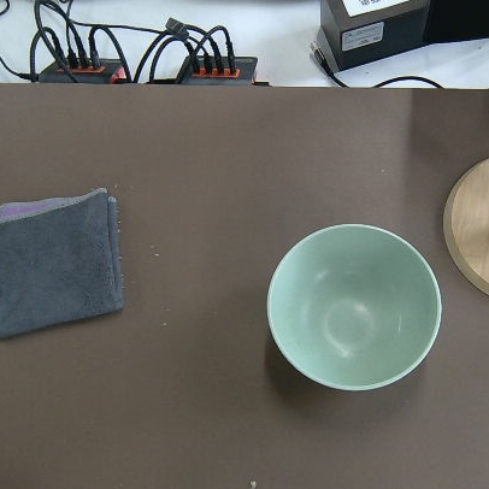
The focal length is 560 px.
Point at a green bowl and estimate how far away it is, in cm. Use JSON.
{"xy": [355, 305], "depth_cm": 47.6}
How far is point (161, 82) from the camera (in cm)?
67.4
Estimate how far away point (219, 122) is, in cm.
56.4
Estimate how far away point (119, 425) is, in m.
0.467
